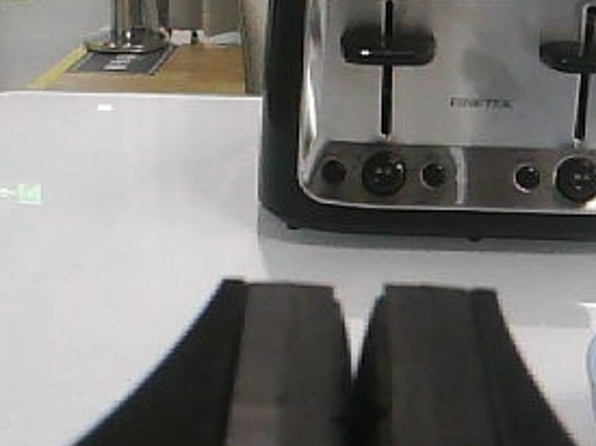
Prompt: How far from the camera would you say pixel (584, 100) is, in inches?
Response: Somewhere near 24.0 in.

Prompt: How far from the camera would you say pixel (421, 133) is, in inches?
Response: Somewhere near 24.7 in.

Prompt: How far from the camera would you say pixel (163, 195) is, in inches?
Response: Somewhere near 28.6 in.

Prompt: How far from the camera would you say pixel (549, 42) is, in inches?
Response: Somewhere near 23.6 in.

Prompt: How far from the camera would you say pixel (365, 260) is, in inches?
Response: Somewhere near 24.8 in.

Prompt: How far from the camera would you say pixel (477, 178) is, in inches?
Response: Somewhere near 24.7 in.

